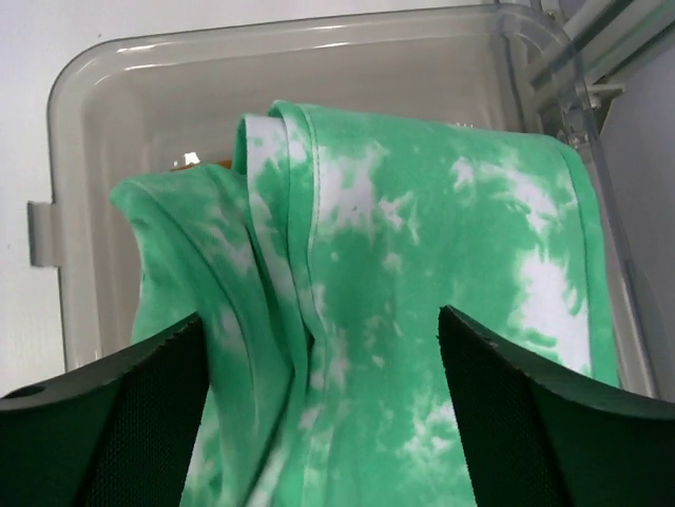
Where along the depth axis is point (x=175, y=119), counting from the camera?
0.277 meters.
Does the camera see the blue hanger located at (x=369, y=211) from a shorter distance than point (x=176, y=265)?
I can't find the blue hanger in this picture.
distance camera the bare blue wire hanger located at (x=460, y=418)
The camera can't see the bare blue wire hanger from here.
